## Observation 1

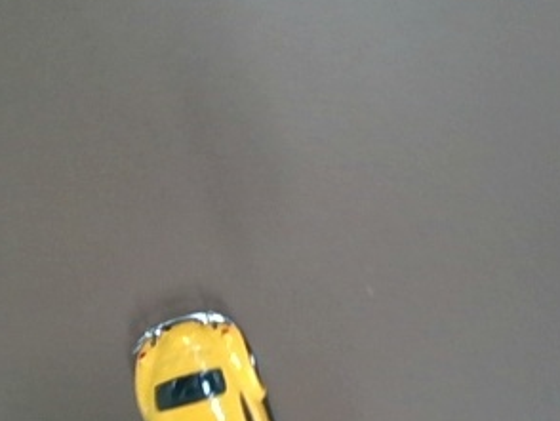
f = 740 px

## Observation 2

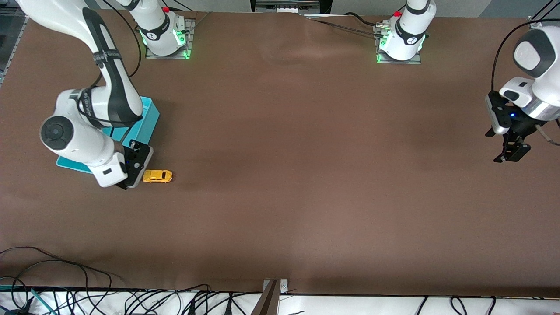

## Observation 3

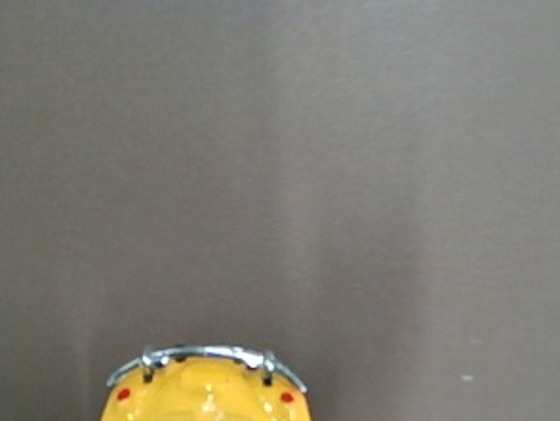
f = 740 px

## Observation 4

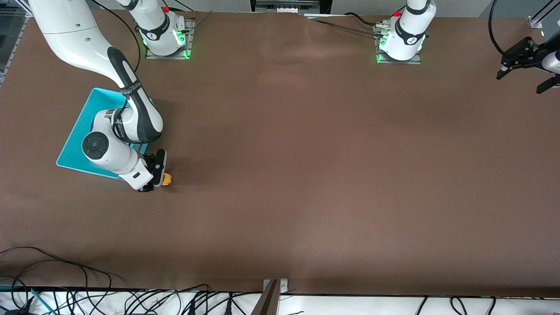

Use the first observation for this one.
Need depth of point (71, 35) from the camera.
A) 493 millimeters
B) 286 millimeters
B)
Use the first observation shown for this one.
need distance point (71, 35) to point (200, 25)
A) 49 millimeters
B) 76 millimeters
A)
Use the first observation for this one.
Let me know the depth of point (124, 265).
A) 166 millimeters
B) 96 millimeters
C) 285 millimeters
C)
